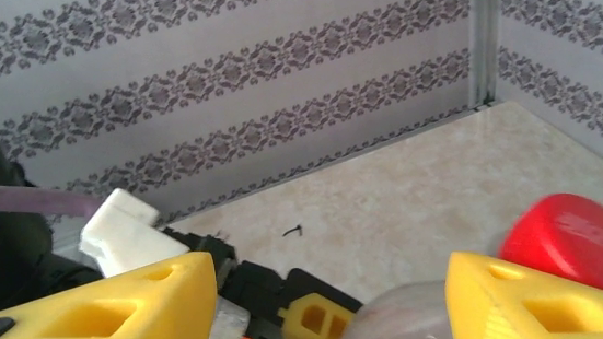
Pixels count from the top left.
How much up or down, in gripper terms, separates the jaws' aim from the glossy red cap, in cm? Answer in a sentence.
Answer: That's 1.3 cm up, gripper frame.
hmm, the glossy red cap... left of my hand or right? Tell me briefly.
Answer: Right, as far as I can tell.
